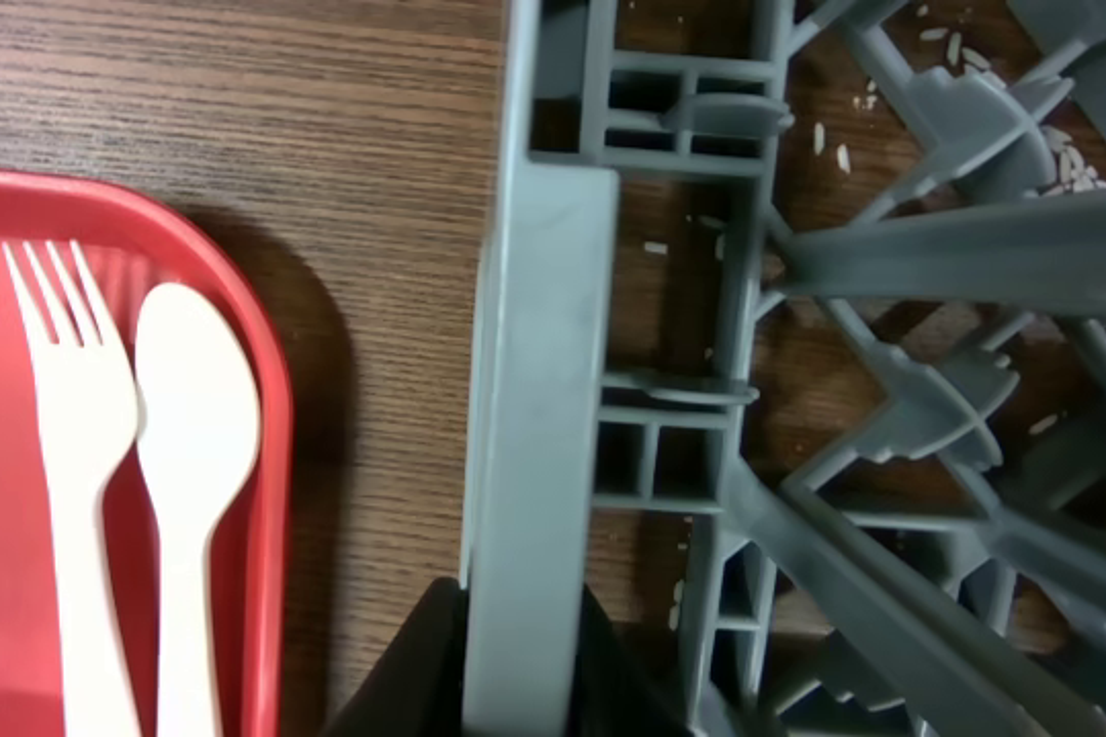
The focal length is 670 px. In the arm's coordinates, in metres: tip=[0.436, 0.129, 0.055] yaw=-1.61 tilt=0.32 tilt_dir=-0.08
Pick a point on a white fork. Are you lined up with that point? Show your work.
White fork: at (74, 451)
Where the gripper would land: (506, 610)
Error right in the image ≈ -0.098 m
Error up in the image ≈ 0.008 m
Image right, in the arm's axes = (cos(yaw), sin(yaw)) = (cos(-1.61), sin(-1.61)) = (-0.039, -0.999)
Image up, in the arm's axes = (-sin(yaw), cos(yaw)) = (0.999, -0.039)
Move = error right × image right + error up × image up = -0.098 × (-0.039, -0.999) + 0.008 × (0.999, -0.039) = (0.012, 0.098) m
Goal = tip + move = (0.436, 0.129) + (0.012, 0.098) = (0.448, 0.227) m
Distance to move = √(0.012² + 0.098²) = 0.099 m
Lined up (within 0.02 m)? 0.099 ≥ 0.02, so no
